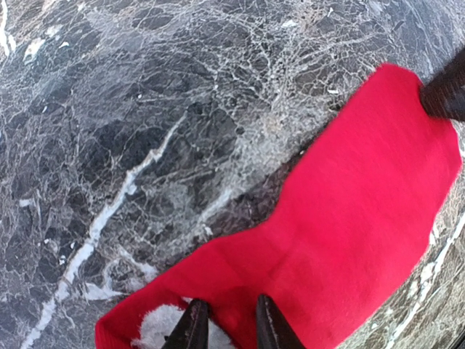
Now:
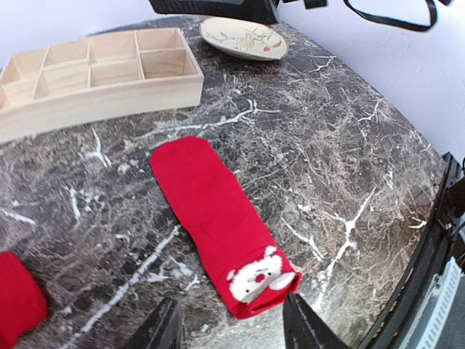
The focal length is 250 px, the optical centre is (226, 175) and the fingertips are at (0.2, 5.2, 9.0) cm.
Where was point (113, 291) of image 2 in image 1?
[37, 310]
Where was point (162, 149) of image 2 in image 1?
out of view
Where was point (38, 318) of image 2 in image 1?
out of view
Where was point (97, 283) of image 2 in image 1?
[13, 294]
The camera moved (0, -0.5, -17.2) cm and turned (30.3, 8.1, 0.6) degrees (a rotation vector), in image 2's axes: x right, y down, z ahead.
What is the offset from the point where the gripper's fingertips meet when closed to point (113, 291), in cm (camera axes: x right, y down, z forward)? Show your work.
In image 1: (37, 310)
Lens distortion: too large to triangulate
Depth ≈ 20.1 cm
Right of the camera ≈ -10.6 cm
Down from the camera ≈ 10.9 cm
Offset = (right, down, depth) - fingertips = (-10.6, 10.9, 20.1) - (0.2, 5.2, 9.0) = (-10.8, 5.7, 11.1) cm
Between the fingers? no
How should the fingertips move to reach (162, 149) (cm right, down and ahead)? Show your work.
In image 1: out of view, so can't triangulate
Depth ≈ 29.4 cm
Right of the camera ≈ -7.7 cm
Down from the camera ≈ -3.2 cm
Offset = (right, down, depth) - fingertips = (-7.7, -3.2, 29.4) - (0.2, 5.2, 9.0) = (-7.9, -8.4, 20.4) cm
Between the fingers? no
